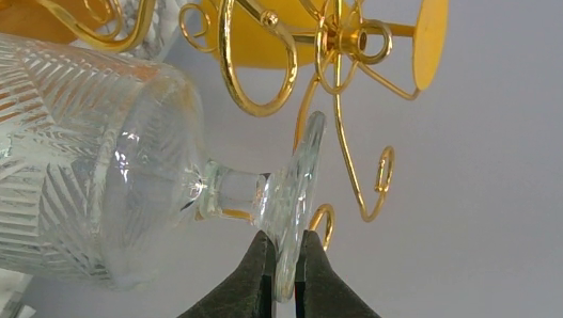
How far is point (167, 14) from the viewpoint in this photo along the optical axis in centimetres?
56.6

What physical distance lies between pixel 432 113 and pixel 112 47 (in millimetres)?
300

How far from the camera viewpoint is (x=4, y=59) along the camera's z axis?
0.12m

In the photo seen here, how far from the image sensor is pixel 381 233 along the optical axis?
1.380 feet

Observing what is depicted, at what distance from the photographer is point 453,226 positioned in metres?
0.40

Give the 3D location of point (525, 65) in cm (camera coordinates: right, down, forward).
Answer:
(24.2, -9.3, 44.8)

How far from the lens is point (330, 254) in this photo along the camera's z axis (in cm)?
42.9

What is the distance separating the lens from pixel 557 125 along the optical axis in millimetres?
406

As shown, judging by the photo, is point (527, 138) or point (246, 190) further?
point (527, 138)

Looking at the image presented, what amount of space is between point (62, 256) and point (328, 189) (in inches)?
14.23

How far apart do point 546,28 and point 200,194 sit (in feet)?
1.51

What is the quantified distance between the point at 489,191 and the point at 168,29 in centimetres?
40.9

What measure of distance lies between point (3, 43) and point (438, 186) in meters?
0.37

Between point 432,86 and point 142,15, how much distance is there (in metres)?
0.30

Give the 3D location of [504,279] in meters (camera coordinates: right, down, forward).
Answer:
(0.182, 0.098, 0.362)

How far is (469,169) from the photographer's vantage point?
0.42m

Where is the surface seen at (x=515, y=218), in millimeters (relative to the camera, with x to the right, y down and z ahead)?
(200, 51, 382)

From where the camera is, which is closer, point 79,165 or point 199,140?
point 79,165

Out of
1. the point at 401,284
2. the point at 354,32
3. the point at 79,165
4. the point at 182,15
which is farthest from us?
the point at 401,284

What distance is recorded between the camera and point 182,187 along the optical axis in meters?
0.13

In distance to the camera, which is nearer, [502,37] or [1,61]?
[1,61]

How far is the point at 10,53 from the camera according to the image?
0.409ft

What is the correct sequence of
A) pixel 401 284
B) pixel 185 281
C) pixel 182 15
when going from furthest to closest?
pixel 185 281, pixel 401 284, pixel 182 15
